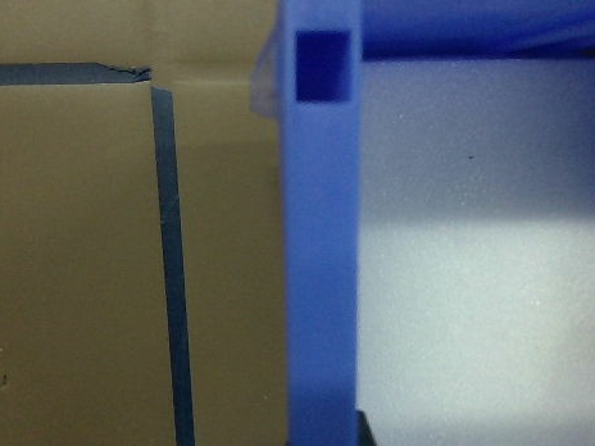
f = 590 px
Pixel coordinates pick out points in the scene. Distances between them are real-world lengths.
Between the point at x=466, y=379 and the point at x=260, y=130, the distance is 15.5 centimeters.
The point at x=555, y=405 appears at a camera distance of 28.5 centimeters.
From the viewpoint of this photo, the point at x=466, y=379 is 28.0 centimeters away.
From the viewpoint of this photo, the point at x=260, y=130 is 29.2 centimeters away.
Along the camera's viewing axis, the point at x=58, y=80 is 28.4 centimeters out.
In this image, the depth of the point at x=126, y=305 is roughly 30.2 centimeters.
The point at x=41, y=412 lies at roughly 31.3 centimeters from the camera.
